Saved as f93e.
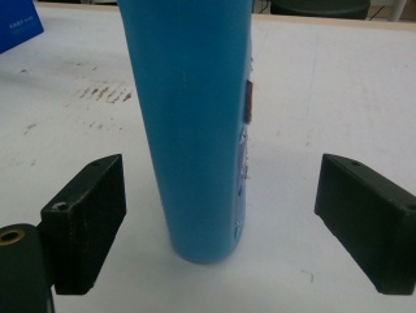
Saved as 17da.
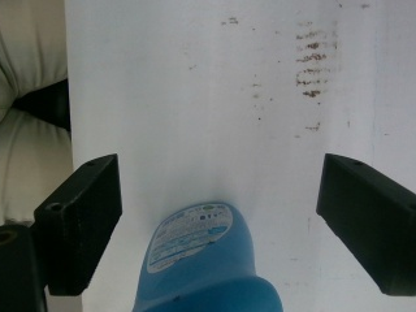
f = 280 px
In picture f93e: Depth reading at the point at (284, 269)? About 16.9 cm.
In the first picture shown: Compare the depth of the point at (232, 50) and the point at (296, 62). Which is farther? The point at (296, 62).
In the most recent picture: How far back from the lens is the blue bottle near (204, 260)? About 16.6 cm.
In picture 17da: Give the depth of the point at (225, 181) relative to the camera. About 28.4 cm.
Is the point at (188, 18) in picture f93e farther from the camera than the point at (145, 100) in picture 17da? No.
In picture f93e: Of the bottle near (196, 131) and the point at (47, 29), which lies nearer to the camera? The bottle near (196, 131).
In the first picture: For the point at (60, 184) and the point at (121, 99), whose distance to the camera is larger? The point at (121, 99).
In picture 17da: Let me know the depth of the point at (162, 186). About 28.3 cm.
